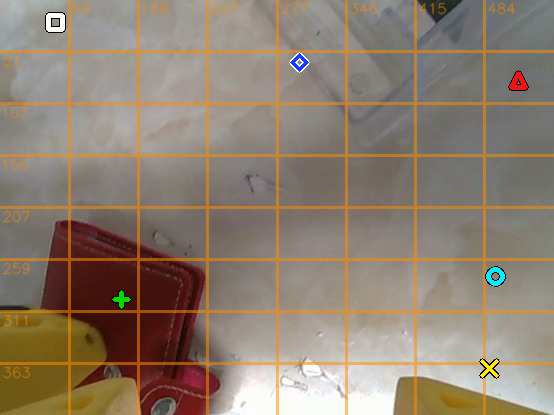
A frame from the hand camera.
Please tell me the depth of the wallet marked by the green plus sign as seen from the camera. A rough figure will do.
Around 19 cm.
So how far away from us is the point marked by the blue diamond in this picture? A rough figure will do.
Around 18 cm.
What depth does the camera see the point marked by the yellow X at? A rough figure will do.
Around 16 cm.
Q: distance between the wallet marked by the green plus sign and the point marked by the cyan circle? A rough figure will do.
Around 14 cm.
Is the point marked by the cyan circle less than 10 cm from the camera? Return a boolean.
False
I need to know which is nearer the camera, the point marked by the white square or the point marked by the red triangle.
The point marked by the red triangle.
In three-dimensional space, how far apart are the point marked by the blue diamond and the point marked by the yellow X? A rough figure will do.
Around 12 cm.
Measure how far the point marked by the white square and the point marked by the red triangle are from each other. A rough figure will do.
Around 20 cm.
